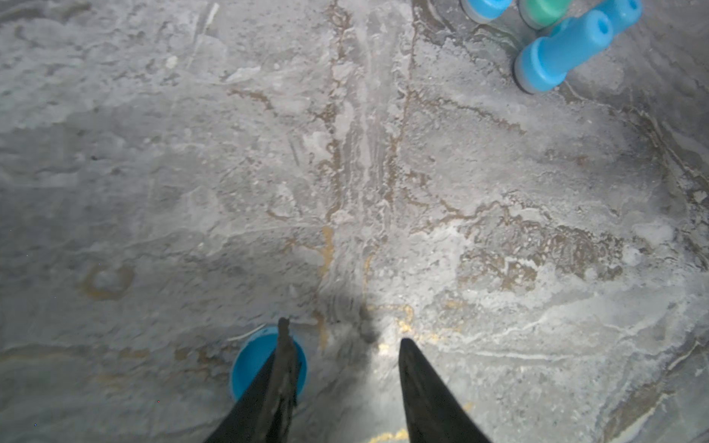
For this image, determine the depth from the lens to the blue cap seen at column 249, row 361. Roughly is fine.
9 cm
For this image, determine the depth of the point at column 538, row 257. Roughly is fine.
14 cm
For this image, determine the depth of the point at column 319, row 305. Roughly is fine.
10 cm
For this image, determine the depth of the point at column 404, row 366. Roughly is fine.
9 cm
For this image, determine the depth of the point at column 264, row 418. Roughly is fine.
7 cm
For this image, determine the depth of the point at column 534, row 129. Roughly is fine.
14 cm
